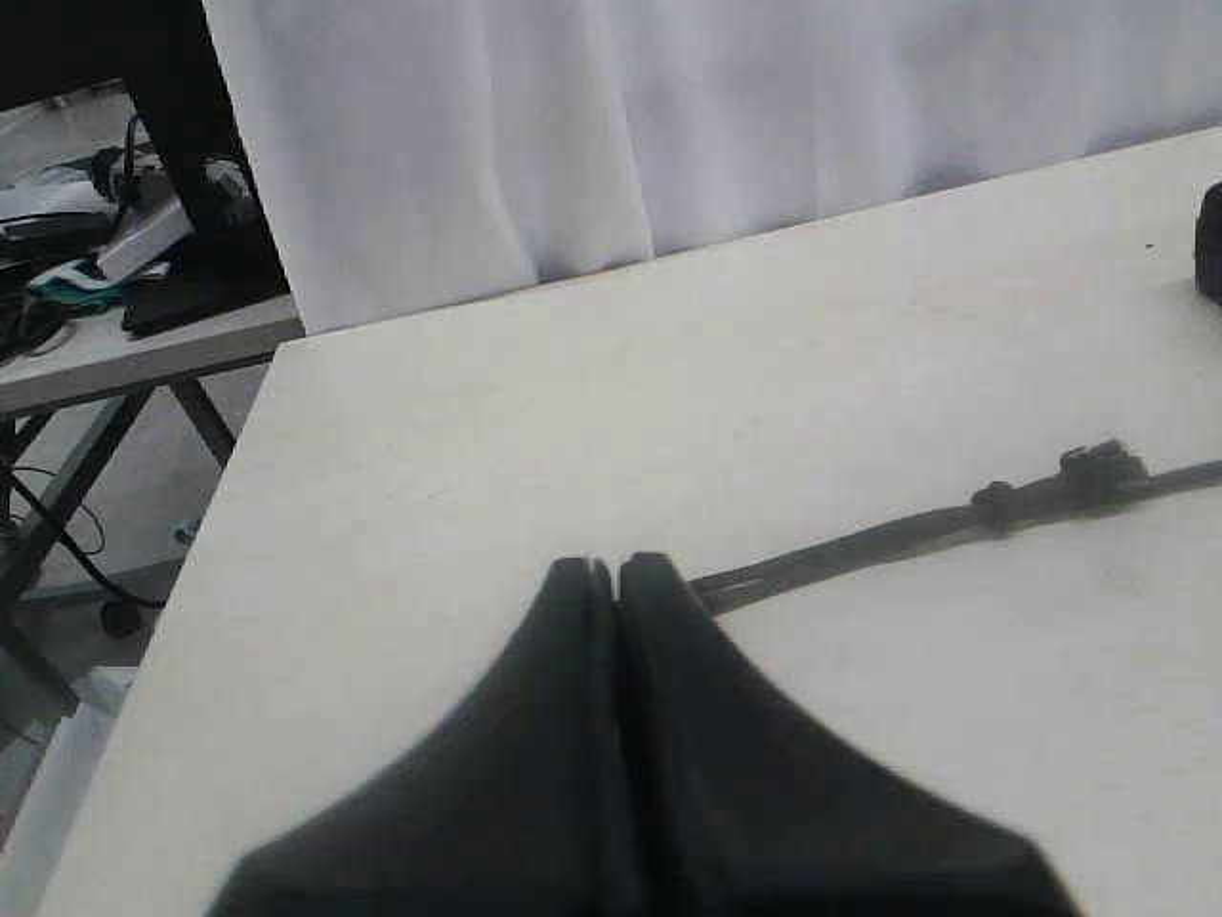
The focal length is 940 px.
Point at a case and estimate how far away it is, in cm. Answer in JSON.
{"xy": [1207, 237], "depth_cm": 45.2}
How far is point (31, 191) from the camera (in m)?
1.03
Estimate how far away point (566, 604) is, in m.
0.10
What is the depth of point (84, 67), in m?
0.70
